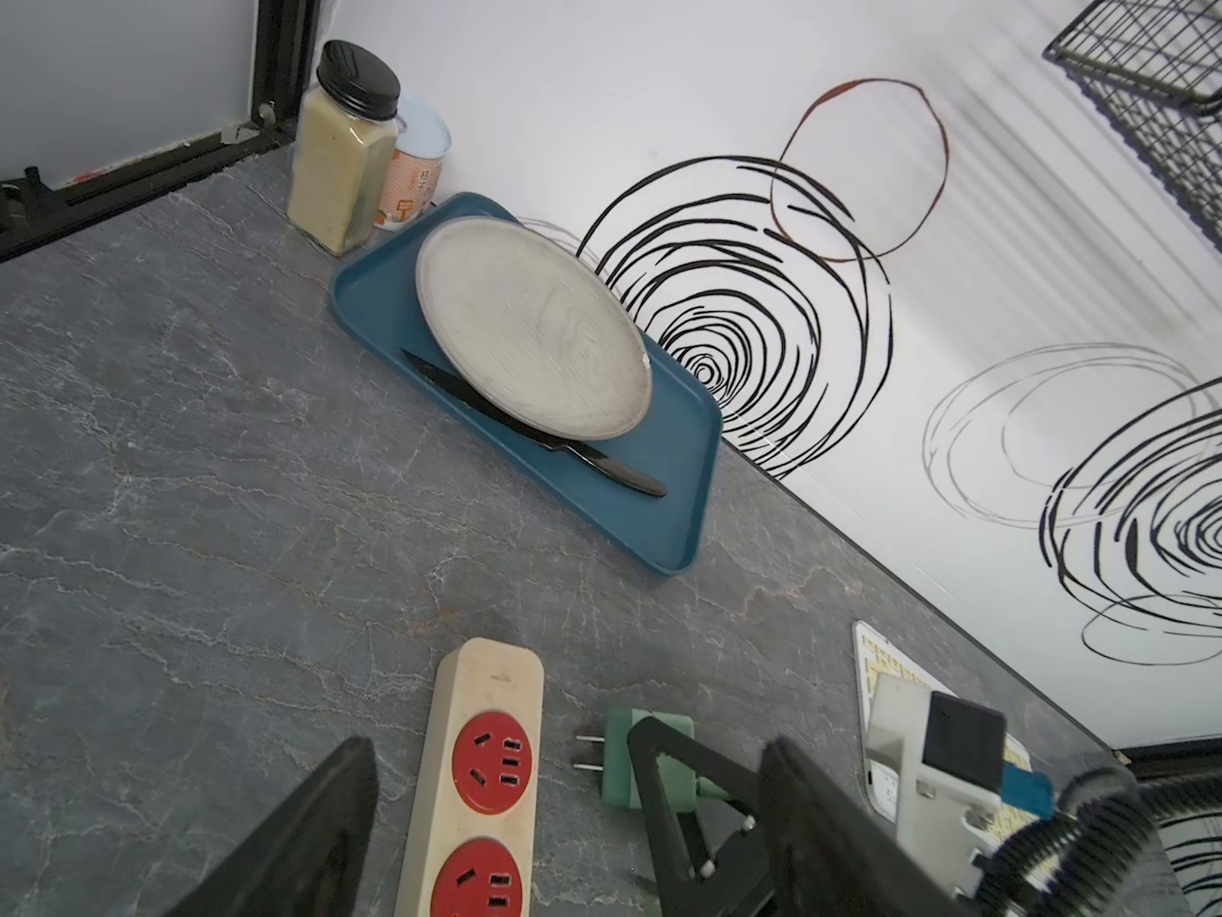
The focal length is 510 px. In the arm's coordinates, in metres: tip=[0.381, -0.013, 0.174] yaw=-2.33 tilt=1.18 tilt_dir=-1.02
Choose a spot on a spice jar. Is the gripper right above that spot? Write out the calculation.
Spice jar: pixel (342, 151)
Where the gripper would land: (351, 817)
Gap right in the image: about -0.095 m
Gap up in the image: about 0.297 m
Image right, in the arm's axes = (cos(yaw), sin(yaw)) = (cos(-2.33), sin(-2.33)) = (-0.688, -0.725)
Image up, in the arm's axes = (-sin(yaw), cos(yaw)) = (0.725, -0.688)
Move = gap right * image right + gap up * image up = -0.095 * (-0.688, -0.725) + 0.297 * (0.725, -0.688) = (0.281, -0.135) m
New position = tip + move = (0.381, -0.013) + (0.281, -0.135) = (0.662, -0.148) m
Distance to move = sqrt(0.281^2 + (-0.135)^2) = 0.312 m
Lined up (within 0.02 m)? 0.312 >= 0.02, so no
